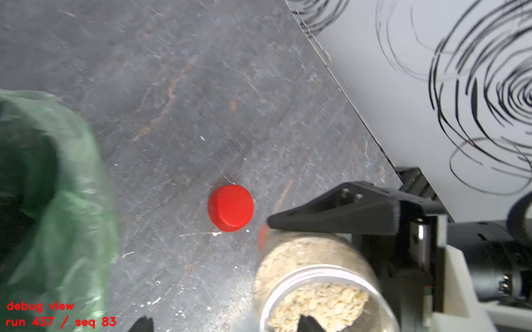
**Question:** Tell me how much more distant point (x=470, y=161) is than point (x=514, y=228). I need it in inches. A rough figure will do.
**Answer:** approx. 16 inches

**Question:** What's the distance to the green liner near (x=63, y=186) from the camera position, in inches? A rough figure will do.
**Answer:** approx. 5 inches

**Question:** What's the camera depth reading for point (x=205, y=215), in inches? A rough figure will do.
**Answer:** approx. 17 inches

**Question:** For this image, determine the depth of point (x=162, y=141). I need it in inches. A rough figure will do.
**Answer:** approx. 16 inches

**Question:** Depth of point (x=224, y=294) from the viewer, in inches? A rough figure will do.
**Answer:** approx. 16 inches

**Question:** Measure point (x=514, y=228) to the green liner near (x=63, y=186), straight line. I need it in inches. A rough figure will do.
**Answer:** approx. 11 inches

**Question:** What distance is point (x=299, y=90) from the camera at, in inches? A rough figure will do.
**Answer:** approx. 23 inches

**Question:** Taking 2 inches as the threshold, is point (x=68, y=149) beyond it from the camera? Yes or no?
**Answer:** yes

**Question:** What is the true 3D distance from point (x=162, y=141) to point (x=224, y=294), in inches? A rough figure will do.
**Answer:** approx. 10 inches

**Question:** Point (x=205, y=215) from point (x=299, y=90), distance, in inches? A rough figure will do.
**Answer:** approx. 12 inches

